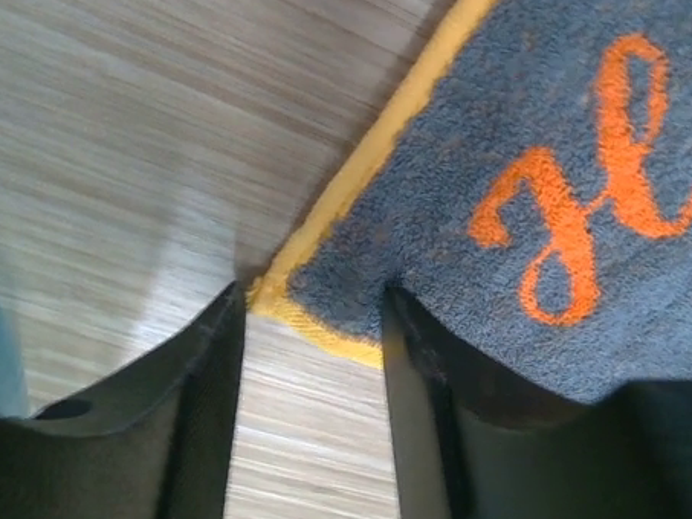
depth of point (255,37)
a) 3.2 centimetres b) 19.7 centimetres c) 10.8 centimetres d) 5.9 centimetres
c)
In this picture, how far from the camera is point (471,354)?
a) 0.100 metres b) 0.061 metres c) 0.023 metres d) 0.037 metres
a)
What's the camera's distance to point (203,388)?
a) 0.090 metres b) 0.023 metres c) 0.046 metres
a)
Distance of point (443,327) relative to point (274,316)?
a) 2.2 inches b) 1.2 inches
a)
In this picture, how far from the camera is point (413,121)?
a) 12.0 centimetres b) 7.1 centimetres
a)
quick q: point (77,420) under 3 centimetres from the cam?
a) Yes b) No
b)
